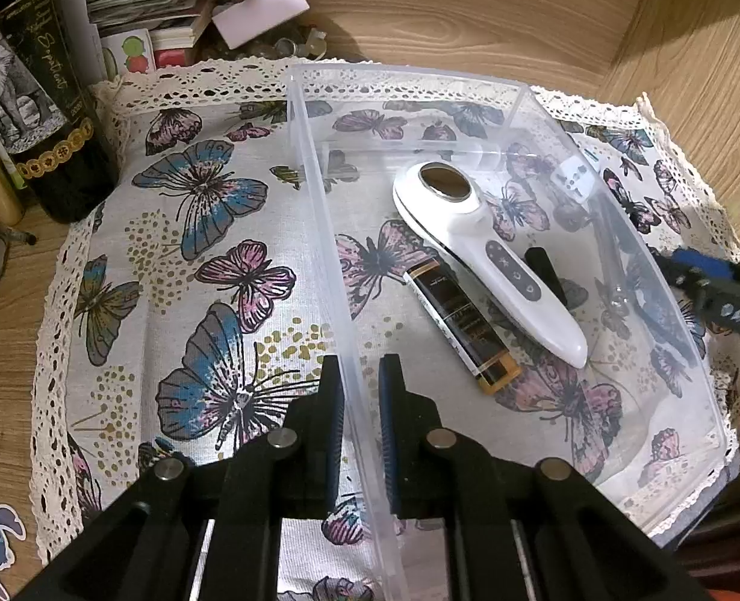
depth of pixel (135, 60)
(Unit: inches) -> 7.0 in
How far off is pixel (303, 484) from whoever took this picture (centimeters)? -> 7.1 cm
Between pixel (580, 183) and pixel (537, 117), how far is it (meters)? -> 0.057 m
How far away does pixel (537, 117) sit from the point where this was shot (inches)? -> 8.6 in
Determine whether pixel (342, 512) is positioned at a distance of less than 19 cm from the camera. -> Yes
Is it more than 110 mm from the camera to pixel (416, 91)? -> Yes
